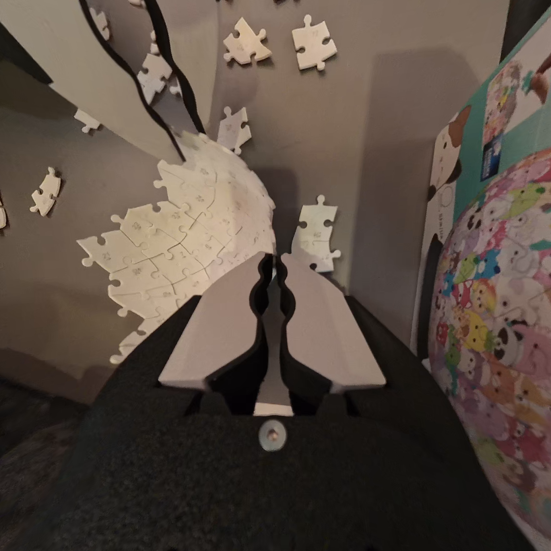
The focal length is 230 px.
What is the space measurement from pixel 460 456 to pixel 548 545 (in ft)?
0.162

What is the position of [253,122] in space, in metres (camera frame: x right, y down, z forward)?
(-0.018, -0.122, 0.184)

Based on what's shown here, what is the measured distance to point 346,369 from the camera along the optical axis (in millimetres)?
67

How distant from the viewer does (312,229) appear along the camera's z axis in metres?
0.177

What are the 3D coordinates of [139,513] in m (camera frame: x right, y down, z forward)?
(-0.023, 0.040, 0.039)

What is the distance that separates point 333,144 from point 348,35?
0.255ft

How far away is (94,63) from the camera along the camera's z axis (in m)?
0.080

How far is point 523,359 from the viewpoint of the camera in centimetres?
7.6

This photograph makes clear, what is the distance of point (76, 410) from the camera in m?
0.213

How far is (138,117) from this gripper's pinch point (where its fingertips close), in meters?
0.092

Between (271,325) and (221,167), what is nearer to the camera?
(221,167)

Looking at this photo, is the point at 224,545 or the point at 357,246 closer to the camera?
the point at 224,545

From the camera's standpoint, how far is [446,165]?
0.141m

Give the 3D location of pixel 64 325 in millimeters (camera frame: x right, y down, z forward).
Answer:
(-206, 48, 225)

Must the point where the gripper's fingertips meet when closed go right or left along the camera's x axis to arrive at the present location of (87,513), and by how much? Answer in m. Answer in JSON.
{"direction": "left", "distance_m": 0.031}

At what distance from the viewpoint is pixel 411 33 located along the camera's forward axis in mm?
161

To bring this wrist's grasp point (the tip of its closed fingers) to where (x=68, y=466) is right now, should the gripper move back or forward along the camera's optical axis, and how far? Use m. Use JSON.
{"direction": "back", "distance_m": 0.096}

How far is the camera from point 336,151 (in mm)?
173

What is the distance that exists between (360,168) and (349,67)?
0.075 metres

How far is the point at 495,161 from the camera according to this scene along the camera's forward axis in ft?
0.323

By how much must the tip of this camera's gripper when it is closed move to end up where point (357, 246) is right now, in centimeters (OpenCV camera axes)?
(6.2, -1.1, 3.0)

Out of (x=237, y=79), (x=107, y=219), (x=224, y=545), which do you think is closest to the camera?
(x=224, y=545)

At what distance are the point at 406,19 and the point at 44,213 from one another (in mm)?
340

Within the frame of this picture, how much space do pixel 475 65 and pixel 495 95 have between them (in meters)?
0.088

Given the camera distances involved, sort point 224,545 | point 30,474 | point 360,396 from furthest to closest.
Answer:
1. point 30,474
2. point 360,396
3. point 224,545

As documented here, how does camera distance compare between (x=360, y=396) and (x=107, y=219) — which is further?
(x=107, y=219)
